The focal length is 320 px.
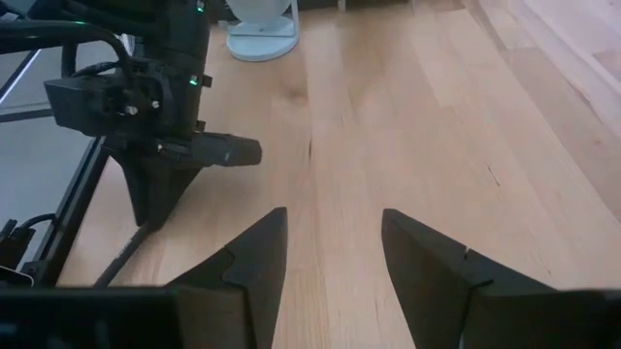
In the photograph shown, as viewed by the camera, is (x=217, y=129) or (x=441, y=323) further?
(x=217, y=129)

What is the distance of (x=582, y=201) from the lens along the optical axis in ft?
0.85

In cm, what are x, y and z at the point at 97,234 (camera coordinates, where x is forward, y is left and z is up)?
(29.7, 20.1, -5.7)

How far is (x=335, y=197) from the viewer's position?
0.951ft

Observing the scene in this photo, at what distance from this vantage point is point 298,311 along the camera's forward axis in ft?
0.77

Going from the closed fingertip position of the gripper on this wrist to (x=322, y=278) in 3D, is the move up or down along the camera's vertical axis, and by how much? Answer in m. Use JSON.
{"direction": "down", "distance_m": 0.063}

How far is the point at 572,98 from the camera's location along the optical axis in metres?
0.33

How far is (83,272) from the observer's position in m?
0.28

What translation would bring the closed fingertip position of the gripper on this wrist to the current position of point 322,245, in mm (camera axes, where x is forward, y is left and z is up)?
(154, -1, -41)

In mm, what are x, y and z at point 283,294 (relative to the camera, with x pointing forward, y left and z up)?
(244, 20, -93)

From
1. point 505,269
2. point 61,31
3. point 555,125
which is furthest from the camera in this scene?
point 555,125

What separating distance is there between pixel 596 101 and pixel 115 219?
497mm

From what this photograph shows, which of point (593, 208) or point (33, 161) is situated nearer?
point (593, 208)

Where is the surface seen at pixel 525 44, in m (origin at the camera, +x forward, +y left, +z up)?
(0.389, -0.269, 0.162)

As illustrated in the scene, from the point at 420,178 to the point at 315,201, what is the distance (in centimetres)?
9.9

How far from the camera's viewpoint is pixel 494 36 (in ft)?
1.33

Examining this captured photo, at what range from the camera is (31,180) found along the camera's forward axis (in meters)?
0.35

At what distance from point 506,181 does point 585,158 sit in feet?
0.25

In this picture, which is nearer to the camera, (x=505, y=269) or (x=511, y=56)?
(x=505, y=269)

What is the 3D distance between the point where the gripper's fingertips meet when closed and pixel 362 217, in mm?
170

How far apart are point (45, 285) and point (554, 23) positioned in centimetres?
63.2

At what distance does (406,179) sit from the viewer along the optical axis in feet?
0.96

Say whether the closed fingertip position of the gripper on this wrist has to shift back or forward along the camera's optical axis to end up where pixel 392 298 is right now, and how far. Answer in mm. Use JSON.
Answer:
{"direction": "forward", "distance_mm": 123}

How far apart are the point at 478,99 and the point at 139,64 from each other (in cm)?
32.9

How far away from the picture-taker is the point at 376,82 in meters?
0.38

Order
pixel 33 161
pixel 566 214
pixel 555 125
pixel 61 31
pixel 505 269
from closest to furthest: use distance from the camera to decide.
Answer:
1. pixel 505 269
2. pixel 61 31
3. pixel 566 214
4. pixel 555 125
5. pixel 33 161

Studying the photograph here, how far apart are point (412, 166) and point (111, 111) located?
0.822ft
